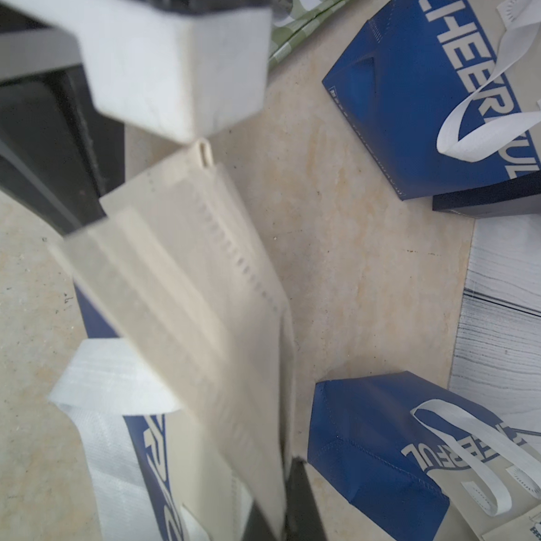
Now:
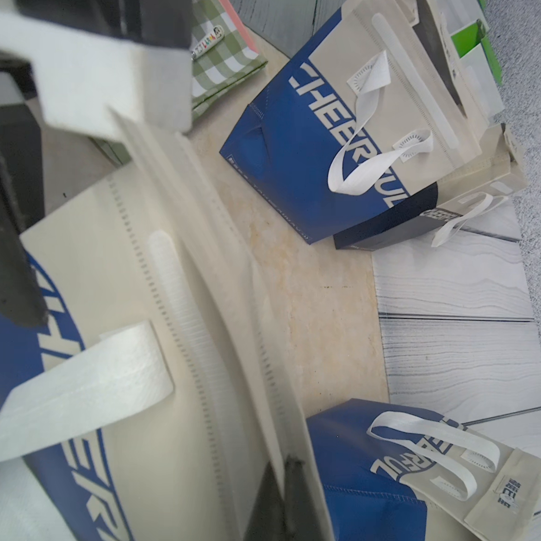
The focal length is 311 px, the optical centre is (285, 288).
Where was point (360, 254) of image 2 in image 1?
[461, 220]
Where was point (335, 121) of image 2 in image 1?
[467, 60]
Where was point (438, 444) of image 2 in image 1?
[483, 448]
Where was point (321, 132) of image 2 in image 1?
[446, 72]
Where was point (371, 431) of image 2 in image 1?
[414, 412]
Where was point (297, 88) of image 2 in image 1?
[428, 12]
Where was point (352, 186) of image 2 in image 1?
[466, 151]
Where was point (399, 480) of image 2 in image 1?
[427, 472]
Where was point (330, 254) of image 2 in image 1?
[424, 215]
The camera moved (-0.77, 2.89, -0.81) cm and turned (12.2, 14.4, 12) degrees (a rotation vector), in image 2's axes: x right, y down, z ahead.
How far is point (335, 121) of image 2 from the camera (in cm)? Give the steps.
Same point in image 1: (467, 60)
Lens distortion: small, but non-square pixels can throw off triangulation
Depth by eye ≈ 33.2 cm
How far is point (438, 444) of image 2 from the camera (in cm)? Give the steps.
Same point in image 1: (483, 448)
Lens distortion: small, but non-square pixels can throw off triangulation
Depth by eye ≈ 33.7 cm
